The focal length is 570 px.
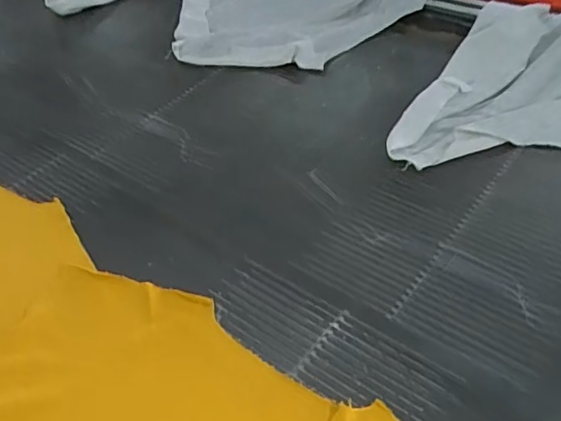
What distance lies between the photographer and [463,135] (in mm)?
804

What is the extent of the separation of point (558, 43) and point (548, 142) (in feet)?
0.844

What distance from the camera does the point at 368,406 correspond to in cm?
51.6

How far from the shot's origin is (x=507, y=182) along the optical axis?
2.371 ft

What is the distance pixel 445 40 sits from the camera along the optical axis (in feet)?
3.515

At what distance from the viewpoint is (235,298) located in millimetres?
622

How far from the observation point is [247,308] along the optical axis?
24.10 inches

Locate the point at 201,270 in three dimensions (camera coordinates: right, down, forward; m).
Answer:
(-0.098, 0.074, 0.710)

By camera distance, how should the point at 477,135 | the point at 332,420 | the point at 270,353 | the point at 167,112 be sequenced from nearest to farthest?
the point at 332,420, the point at 270,353, the point at 477,135, the point at 167,112

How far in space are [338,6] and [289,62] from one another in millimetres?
245

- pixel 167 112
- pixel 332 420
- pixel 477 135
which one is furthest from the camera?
pixel 167 112

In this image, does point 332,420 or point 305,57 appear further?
point 305,57

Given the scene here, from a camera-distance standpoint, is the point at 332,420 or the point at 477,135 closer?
the point at 332,420

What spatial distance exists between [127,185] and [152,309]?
0.745ft

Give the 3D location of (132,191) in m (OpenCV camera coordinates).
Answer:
(-0.199, -0.025, 0.772)

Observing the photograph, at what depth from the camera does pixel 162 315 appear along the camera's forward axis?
23.91 inches

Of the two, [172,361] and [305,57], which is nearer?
[172,361]

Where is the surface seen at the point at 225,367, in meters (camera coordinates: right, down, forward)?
(-0.055, 0.155, 0.567)

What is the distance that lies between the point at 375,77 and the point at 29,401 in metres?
0.738

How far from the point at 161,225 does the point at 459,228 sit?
1.210ft

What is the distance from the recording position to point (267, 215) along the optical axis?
0.749m

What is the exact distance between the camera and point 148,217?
738 millimetres

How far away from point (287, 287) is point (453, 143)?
1.107 ft
